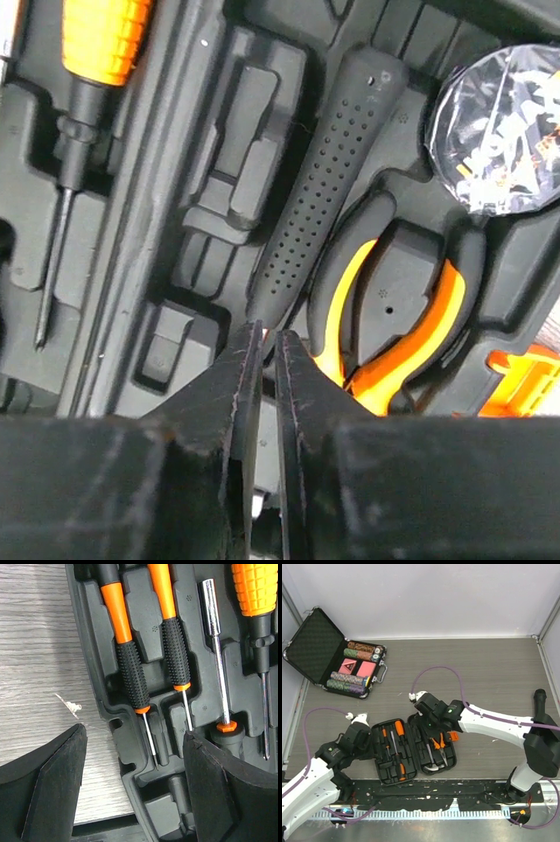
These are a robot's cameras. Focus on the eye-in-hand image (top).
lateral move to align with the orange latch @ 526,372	right by 11 cm
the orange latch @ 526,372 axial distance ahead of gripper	2 cm
